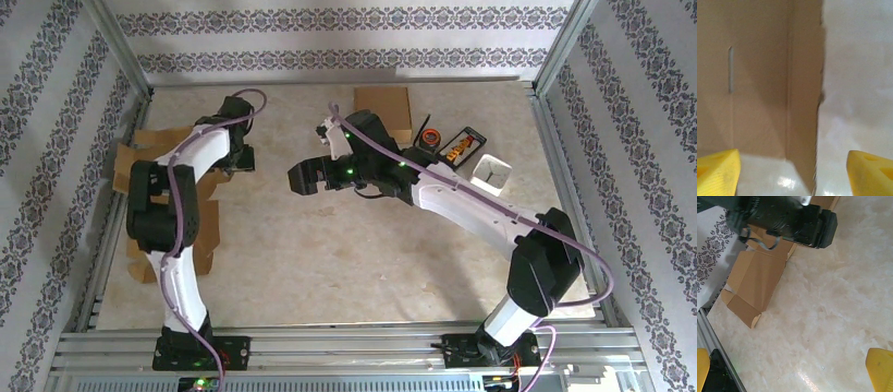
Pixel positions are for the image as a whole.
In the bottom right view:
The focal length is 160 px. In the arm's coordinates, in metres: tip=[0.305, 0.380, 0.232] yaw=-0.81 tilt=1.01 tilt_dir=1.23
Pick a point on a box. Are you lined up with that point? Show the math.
Box: at (755, 279)
Spot straight below the gripper: (867, 360)
Error right in the picture ≈ -0.259 m
Error up in the picture ≈ 0.224 m
Picture right, in the arm's axes = (cos(yaw), sin(yaw)) = (cos(-0.81), sin(-0.81)) = (0.689, -0.724)
Picture up, in the arm's axes = (-sin(yaw), cos(yaw)) = (0.724, 0.689)
Move = error right × picture right + error up × picture up = -0.259 × (0.689, -0.724) + 0.224 × (0.724, 0.689) = (-0.016, 0.342) m
New position = tip + move = (0.305, 0.380) + (-0.016, 0.342) = (0.289, 0.722) m
Length of the move = √((-0.016)² + 0.342²) = 0.342 m
Lined up (within 0.02 m)? 0.342 ≥ 0.02, so no
